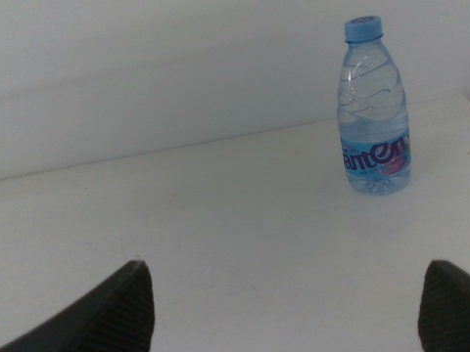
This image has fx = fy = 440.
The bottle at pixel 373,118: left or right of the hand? right
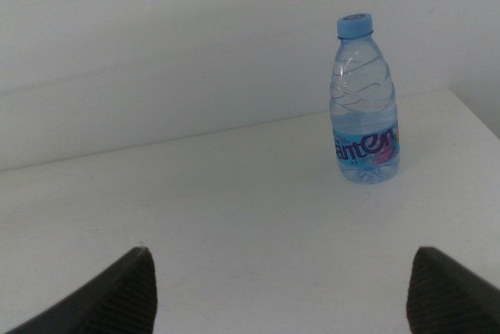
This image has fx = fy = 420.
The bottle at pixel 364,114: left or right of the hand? right
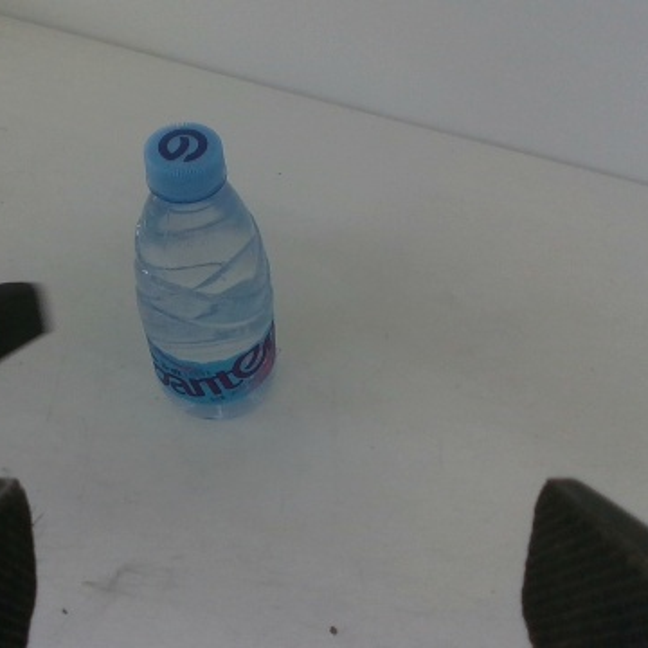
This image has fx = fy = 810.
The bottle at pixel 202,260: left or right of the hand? left
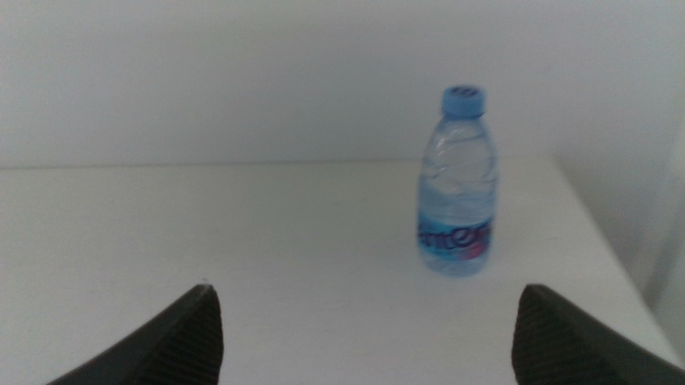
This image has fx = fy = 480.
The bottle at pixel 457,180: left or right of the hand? right
